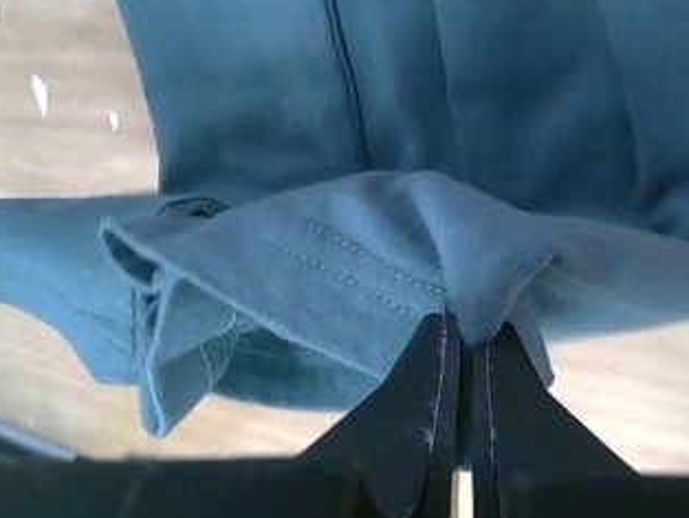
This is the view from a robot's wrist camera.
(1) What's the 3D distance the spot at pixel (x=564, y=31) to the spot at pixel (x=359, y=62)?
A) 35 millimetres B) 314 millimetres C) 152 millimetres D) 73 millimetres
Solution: D
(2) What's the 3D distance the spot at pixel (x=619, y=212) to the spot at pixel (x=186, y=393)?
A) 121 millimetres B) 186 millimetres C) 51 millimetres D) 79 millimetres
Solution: A
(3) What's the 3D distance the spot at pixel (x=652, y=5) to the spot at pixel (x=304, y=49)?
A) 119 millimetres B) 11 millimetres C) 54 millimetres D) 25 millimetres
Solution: A
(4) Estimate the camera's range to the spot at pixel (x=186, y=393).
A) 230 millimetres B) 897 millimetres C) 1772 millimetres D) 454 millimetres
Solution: A
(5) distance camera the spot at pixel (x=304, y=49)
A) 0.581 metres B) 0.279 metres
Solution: B
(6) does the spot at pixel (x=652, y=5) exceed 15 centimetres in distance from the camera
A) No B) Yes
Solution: B
